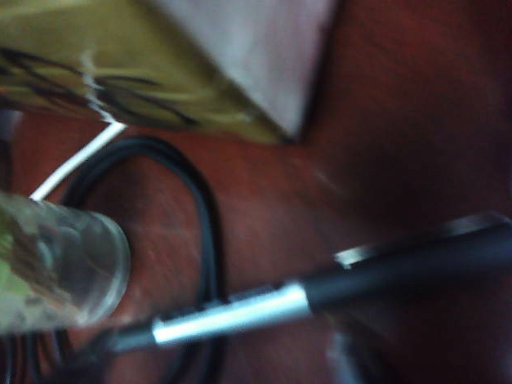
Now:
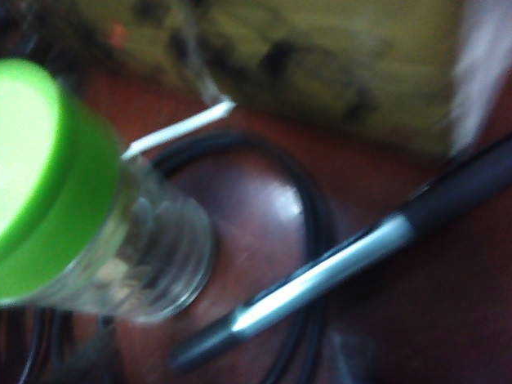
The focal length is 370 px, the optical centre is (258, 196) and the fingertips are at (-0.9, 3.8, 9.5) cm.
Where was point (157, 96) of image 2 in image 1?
[67, 122]
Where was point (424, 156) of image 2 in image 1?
[267, 143]
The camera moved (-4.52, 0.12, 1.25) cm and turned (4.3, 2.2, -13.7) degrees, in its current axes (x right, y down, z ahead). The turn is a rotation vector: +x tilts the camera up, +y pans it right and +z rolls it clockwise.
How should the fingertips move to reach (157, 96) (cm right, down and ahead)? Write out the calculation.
Match in image 1: (67, 122)
Lens distortion: small
Corrected for the turn = (67, 122) rotated by (-4.3, -2.2, 13.7) degrees = (72, 104)
Shift in x = 72 - 157 = -85 px
Pixels from centre = 72 - 258 = -186 px
Depth = (focal length * move right - pixels from centre * move ahead) / shift = (370 * (-4.52) - (-186) * 1.25) / (-85) = (-1672.4 - (-232.5)) / (-85) = -1439.9 / (-85) = 16.9 cm
Right of the camera = (x - centre x) * depth / focal length = (157 - 258) * 16.9 / 370 = -4.6 cm
Down from the camera = (y - centre y) * depth / focal length = (96 - 196) * 16.9 / 370 = -4.6 cm
From the fingertips = (right, down, depth) - fingertips = (-4.6, -4.6, 16.9) - (-0.9, 3.8, 9.5) = (-3.7, -8.4, 7.4) cm
If I closed now, would that point be between the fingertips? no
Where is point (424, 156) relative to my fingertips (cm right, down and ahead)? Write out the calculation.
Match in image 1: (267, 143)
Lens distortion: small
Corrected for the turn = (267, 143) rotated by (-4.3, -2.2, 13.7) degrees = (262, 173)
Shift in x = 262 - 424 = -162 px
Pixels from centre = 262 - 258 = 4 px
Depth = (focal length * move right - pixels from centre * move ahead) / shift = (370 * (-4.52) - 4 * 1.25) / (-162) = (-1672.4 - 5) / (-162) = -1677.4 / (-162) = 10.4 cm
Right of the camera = (x - centre x) * depth / focal length = (424 - 258) * 10.4 / 370 = 4.7 cm
Down from the camera = (y - centre y) * depth / focal length = (156 - 196) * 10.4 / 370 = -1.1 cm
From the fingertips = (right, down, depth) - fingertips = (4.7, -1.1, 10.4) - (-0.9, 3.8, 9.5) = (5.6, -4.9, 0.9) cm
If I closed now, would that point be between the fingertips? no
